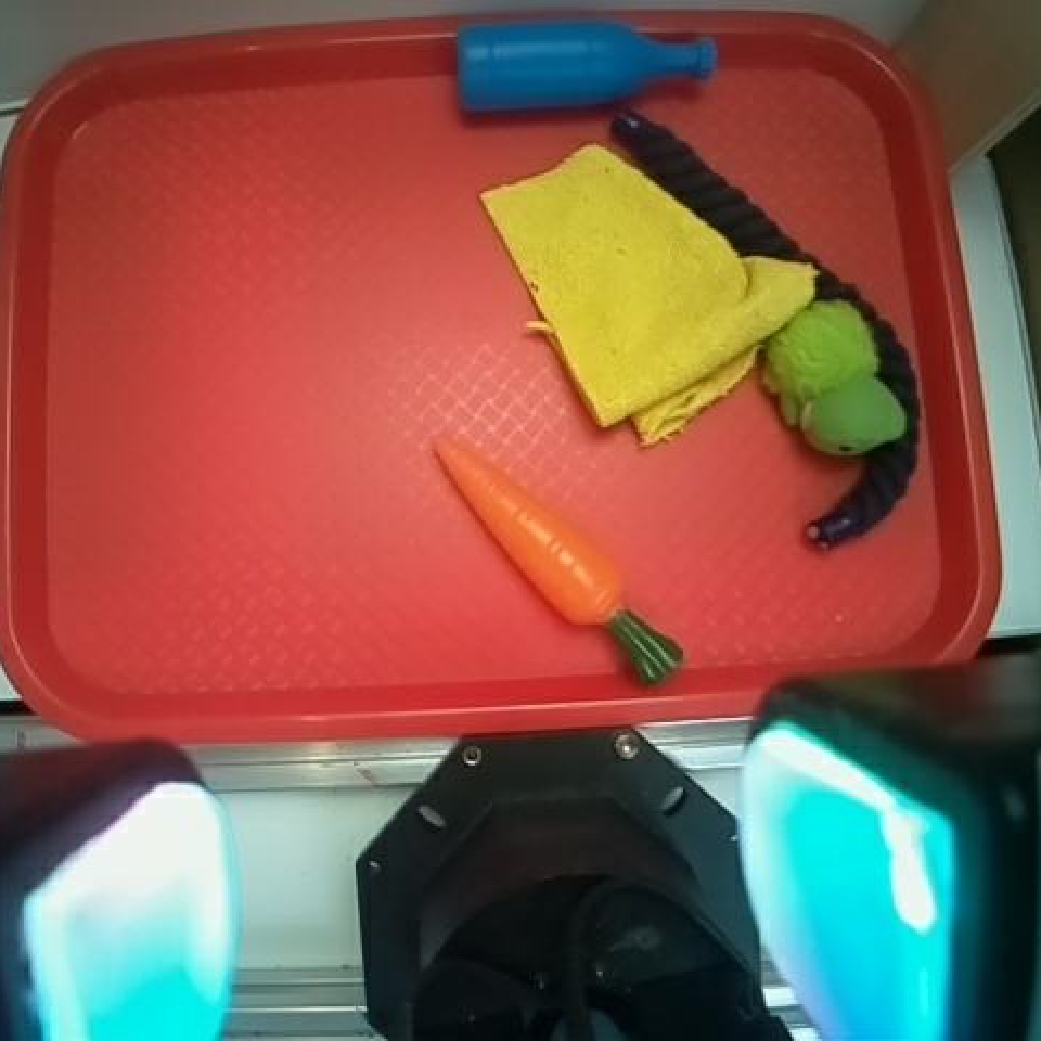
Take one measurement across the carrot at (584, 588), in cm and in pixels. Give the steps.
Physical span: about 12.4 cm
Opposite edges: (437, 441), (671, 675)
Span in pixels = sqrt((671 - 437)^2 + (675 - 441)^2) = 331 px
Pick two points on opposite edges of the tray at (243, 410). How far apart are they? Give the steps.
Physical span: about 24.5 cm
Opposite edges: (466, 119), (504, 729)
Span in pixels = sqrt((504 - 466)^2 + (729 - 119)^2) = 611 px
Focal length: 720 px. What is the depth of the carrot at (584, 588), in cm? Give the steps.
Depth = focal length * physical span / span in pixels = 720 * 12.4 / 331 = 27.0 cm
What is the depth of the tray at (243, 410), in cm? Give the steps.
Depth = focal length * physical span / span in pixels = 720 * 24.5 / 611 = 28.9 cm
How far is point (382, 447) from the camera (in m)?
0.28
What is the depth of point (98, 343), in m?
0.28
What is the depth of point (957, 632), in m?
0.27
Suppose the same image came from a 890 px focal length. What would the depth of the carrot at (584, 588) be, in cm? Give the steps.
Depth = focal length * physical span / span in pixels = 890 * 12.4 / 331 = 33.3 cm
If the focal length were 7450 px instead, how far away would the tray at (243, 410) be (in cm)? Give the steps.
Depth = focal length * physical span / span in pixels = 7450 * 24.5 / 611 = 298.7 cm
